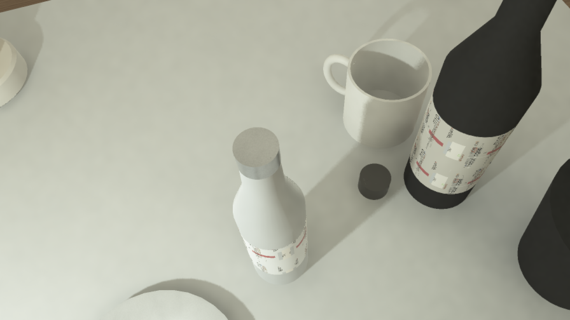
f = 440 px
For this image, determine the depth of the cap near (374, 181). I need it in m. Around 0.496 m
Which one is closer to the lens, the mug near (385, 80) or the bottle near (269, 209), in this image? The bottle
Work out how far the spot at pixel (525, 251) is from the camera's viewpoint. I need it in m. Around 0.437 m
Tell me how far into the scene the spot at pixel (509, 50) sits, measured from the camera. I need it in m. Around 0.310 m
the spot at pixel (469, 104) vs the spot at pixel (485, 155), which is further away The spot at pixel (485, 155)
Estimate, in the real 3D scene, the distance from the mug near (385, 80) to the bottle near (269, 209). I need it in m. Around 0.310 m
